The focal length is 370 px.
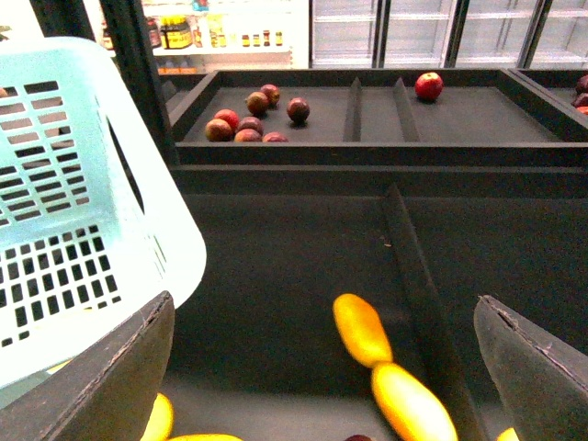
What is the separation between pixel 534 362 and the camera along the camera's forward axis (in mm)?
78

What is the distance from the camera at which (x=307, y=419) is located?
45.8cm

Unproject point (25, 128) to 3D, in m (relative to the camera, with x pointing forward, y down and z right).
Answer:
(0.337, -0.090, -0.251)

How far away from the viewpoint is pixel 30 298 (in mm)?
370

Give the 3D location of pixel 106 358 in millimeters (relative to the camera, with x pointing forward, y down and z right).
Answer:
(72, 27, -38)

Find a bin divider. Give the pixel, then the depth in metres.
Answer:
(417,277), 0.600 metres

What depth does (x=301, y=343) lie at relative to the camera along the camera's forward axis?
553mm

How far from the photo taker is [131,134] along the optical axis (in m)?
0.252

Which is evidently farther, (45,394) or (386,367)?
(386,367)

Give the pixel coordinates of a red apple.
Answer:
[426, 86]

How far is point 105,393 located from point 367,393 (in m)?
0.470

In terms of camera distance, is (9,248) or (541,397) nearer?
(541,397)

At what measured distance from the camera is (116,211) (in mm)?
426

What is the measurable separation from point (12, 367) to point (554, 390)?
7.50 inches

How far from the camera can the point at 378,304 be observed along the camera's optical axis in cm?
61.9

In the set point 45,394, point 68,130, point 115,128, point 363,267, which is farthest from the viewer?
point 363,267

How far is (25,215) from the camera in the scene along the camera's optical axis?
40.8cm

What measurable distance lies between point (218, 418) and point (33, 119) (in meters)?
0.391

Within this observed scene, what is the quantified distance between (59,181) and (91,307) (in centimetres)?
14.2
